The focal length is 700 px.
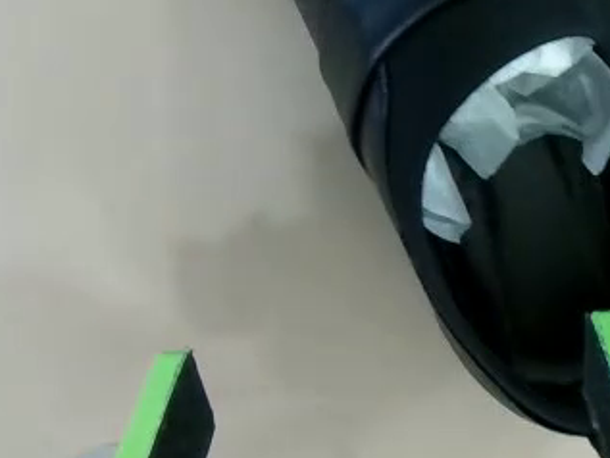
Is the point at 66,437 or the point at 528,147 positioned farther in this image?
the point at 66,437

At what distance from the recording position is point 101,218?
0.791 ft

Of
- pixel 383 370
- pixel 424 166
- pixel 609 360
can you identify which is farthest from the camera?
pixel 383 370

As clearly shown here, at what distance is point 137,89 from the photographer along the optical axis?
22.8 cm

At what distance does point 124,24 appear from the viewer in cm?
22.2

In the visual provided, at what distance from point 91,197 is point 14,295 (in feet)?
0.173

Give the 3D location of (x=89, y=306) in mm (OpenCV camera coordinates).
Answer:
(-80, 30, 251)

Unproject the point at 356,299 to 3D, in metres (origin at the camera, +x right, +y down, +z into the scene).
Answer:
(0.018, 0.025, 0.246)

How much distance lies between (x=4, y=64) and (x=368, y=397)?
0.179 m

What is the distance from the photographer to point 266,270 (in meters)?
0.244

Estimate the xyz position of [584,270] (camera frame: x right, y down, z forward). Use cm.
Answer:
(6.8, 1.1, 16.1)

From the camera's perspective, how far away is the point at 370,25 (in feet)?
0.475

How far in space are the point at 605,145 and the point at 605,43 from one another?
0.027 meters

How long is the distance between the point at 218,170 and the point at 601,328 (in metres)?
0.145

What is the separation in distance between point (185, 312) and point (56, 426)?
79 mm

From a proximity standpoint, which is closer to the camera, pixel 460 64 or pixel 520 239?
pixel 460 64

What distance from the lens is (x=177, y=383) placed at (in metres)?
0.135

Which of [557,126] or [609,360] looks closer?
[609,360]

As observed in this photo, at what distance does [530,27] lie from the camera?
5.13 inches

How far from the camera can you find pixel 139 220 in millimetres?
241

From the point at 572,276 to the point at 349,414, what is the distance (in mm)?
125

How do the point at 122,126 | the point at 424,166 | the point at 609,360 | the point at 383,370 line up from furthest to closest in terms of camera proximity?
the point at 383,370
the point at 122,126
the point at 424,166
the point at 609,360

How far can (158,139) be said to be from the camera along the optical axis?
0.763 feet
